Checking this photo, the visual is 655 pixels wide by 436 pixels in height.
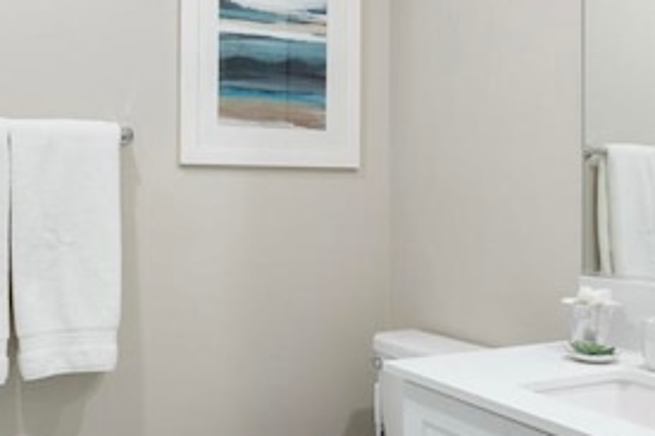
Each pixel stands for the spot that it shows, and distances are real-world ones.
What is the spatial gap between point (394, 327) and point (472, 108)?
79 cm

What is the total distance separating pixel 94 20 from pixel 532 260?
1326mm

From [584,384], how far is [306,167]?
3.71ft

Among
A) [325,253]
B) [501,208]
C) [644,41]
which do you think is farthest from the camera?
[325,253]

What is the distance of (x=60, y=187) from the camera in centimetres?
197

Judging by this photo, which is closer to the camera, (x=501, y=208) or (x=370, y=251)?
(x=501, y=208)

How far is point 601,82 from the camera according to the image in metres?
1.81

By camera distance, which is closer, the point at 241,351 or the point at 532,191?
the point at 532,191

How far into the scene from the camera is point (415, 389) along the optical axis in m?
1.54

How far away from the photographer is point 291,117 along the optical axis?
7.79ft

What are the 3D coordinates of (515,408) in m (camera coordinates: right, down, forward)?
(0.30, 0.30, 1.28)

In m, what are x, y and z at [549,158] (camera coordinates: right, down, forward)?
(0.53, -0.15, 1.94)

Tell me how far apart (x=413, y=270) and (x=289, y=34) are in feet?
2.70

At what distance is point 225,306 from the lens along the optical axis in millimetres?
2317

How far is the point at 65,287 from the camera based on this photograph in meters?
1.98

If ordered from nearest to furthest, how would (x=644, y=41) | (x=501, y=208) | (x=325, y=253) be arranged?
(x=644, y=41) → (x=501, y=208) → (x=325, y=253)

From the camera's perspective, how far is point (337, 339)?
2.51m

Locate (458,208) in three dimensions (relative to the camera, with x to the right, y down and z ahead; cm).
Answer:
(37, -3, 225)

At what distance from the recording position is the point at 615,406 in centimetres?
156

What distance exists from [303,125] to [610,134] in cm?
93

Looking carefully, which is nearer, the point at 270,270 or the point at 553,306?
the point at 553,306

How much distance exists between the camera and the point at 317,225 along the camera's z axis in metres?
2.45

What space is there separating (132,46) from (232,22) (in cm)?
31
